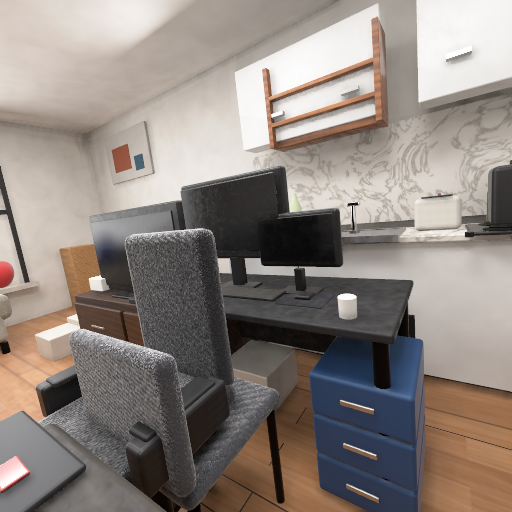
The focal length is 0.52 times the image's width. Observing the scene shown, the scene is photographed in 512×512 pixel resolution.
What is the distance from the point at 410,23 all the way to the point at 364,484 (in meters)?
2.85

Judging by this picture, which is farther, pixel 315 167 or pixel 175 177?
pixel 175 177

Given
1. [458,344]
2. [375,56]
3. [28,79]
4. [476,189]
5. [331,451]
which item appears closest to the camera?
[331,451]

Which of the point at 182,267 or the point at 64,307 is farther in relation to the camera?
the point at 64,307

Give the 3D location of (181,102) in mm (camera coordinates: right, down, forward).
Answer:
(-913, -1881, 3413)

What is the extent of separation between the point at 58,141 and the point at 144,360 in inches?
200.39

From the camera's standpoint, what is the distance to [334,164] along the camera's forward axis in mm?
2486

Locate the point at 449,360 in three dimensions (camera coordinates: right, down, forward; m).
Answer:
(1.149, 0.620, 1.653)

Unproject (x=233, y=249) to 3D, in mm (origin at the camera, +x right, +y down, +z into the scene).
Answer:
(-125, -36, 1550)

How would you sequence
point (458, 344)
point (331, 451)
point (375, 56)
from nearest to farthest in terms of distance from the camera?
point (331, 451), point (458, 344), point (375, 56)

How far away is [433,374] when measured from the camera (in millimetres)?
1717

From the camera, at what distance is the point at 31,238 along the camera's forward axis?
13.359 ft

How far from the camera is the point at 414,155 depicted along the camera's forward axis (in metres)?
2.14

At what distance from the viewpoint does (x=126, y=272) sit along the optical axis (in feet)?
7.73

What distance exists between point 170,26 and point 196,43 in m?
0.32

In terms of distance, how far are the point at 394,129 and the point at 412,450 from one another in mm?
2143

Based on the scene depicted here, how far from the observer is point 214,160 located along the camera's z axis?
3.31m

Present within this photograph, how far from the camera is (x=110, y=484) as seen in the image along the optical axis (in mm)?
461

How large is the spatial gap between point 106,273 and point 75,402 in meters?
1.75

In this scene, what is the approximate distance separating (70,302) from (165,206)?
143.33 inches

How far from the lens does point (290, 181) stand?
2751mm

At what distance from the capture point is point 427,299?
65.12 inches
